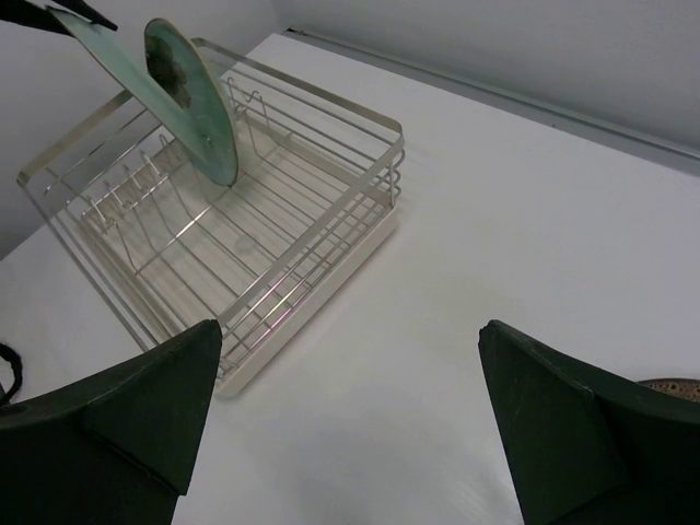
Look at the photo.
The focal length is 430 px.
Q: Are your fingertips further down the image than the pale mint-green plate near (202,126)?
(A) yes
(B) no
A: A
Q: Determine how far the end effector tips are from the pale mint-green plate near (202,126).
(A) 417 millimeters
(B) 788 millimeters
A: A
